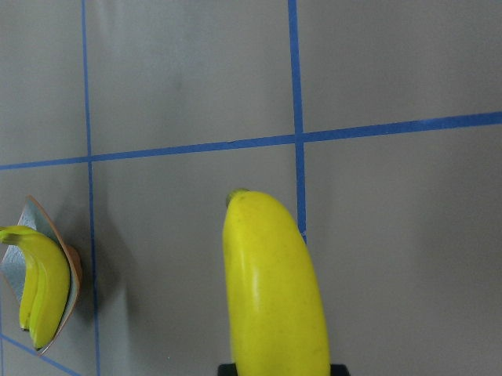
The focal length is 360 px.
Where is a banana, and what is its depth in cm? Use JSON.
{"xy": [276, 313], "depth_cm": 13.6}
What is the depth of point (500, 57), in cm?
28.9
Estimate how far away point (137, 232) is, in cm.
55.8
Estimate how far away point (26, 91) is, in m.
0.744
